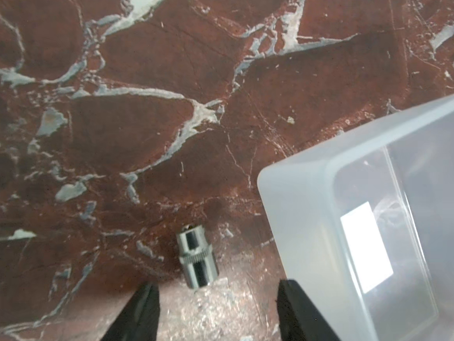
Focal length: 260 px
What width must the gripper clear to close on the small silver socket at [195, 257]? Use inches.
0.7 inches
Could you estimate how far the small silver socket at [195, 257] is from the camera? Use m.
0.130 metres
